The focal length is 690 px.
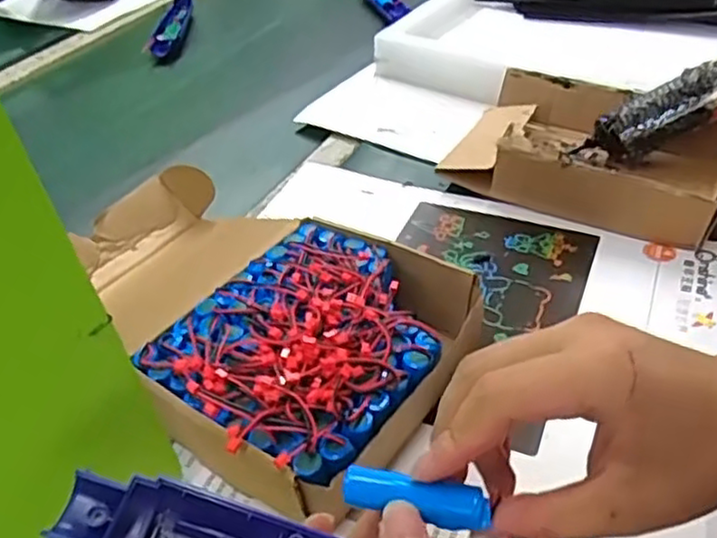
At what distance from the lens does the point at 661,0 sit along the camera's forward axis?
2.453ft

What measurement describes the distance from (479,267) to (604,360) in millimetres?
276

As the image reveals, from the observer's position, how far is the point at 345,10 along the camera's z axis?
95.6 cm

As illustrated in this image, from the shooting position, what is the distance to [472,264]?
1.674 feet

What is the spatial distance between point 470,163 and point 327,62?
0.348 m

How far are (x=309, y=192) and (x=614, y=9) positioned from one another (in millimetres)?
428

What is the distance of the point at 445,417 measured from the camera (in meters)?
0.257

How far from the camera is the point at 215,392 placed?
0.352m

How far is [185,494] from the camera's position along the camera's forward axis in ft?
0.851

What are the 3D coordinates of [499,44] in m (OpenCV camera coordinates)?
(0.171, -0.272, 0.840)

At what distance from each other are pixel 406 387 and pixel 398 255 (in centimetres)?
11.0

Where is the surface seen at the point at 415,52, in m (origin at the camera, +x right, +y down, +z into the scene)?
(0.058, -0.220, 0.704)

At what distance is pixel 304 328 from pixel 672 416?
0.631ft

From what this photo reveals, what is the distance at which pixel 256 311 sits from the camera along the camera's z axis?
395 millimetres

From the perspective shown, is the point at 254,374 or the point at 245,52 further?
the point at 245,52

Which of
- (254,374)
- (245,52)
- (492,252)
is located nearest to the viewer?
(254,374)

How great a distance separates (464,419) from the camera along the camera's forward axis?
0.240m

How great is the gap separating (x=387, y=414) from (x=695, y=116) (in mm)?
368

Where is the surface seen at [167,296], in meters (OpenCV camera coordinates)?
(-0.130, 0.019, 0.471)

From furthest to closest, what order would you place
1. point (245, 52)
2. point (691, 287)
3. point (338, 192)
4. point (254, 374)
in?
point (245, 52)
point (338, 192)
point (691, 287)
point (254, 374)

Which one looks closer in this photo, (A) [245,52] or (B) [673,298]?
(B) [673,298]

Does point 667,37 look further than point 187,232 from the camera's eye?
Yes

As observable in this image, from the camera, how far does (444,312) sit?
43.8 cm
